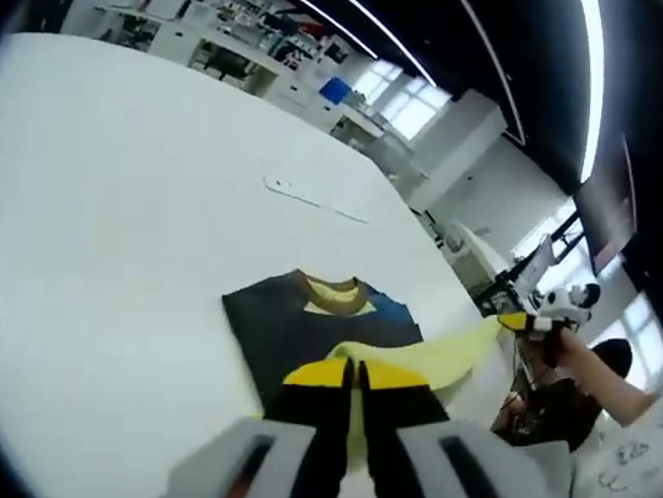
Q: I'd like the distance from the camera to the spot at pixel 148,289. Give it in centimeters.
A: Looks like 20.6 centimetres.
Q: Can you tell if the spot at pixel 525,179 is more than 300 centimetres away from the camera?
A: yes
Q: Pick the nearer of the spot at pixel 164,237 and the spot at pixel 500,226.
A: The spot at pixel 164,237 is in front.
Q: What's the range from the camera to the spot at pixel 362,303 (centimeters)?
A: Looks like 40.9 centimetres.
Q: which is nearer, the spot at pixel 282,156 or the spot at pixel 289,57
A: Closer: the spot at pixel 282,156
